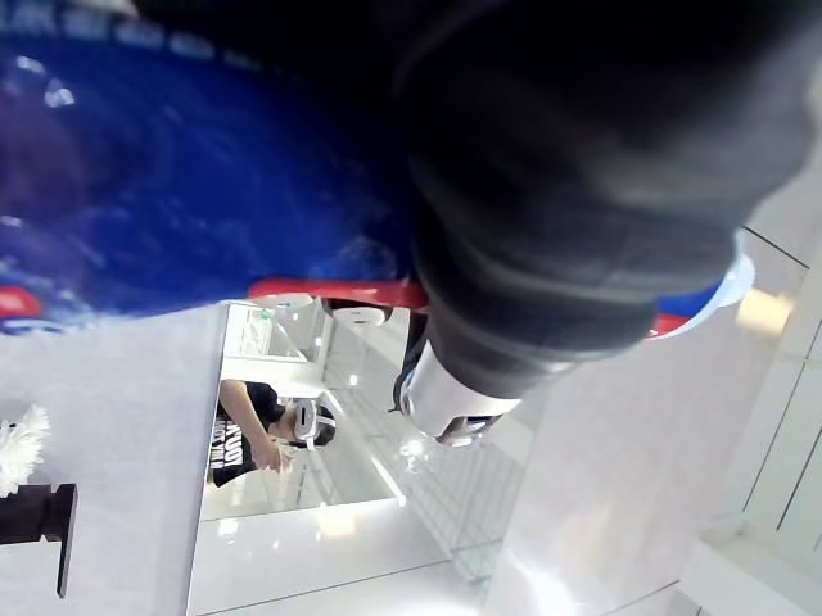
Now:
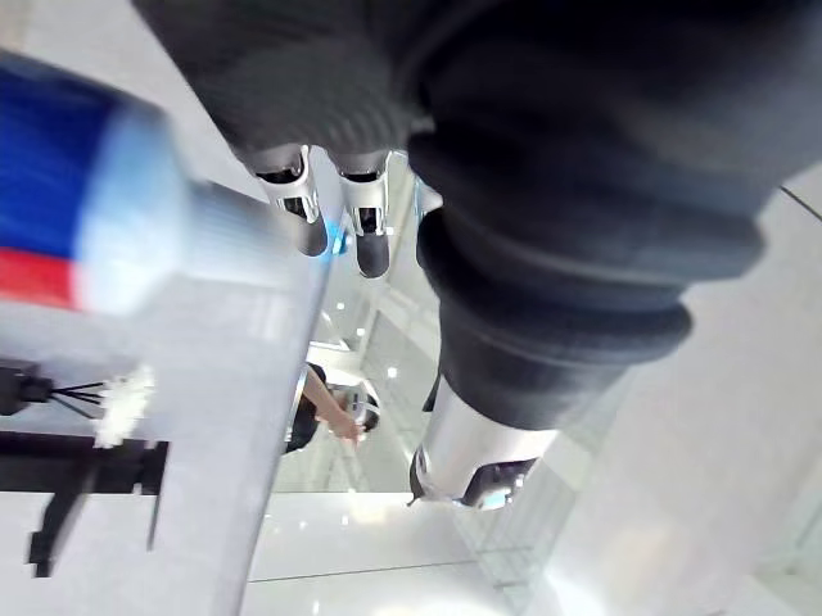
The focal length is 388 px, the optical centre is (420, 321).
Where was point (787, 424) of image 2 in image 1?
[717, 398]
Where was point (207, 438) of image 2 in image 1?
[119, 475]
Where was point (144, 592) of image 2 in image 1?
out of view
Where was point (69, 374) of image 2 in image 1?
out of view
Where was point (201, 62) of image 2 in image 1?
on the gripper
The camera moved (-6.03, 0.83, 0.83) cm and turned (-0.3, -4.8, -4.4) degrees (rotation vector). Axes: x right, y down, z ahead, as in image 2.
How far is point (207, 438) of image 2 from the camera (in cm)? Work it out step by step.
Match in image 1: (119, 475)
Lens distortion: small
With the camera's turn undone = (119, 475) rotated by (0.3, 4.8, 4.4) degrees = (159, 443)
Parallax in x = 159 - 207 = -48 px
Pixels from centre = 159 - 420 = -261 px
Depth = (focal length × move right - pixels from centre × move ahead) / parallax = (388 × (-6.03) - (-261) × 0.83) / (-48) = (-2339.64 - (-216.63)) / (-48) = -2123.01 / (-48) = 44.2 cm
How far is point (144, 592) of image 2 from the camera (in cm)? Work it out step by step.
Match in image 1: out of view, so can't triangulate
Depth by eye ≈ 48.3 cm
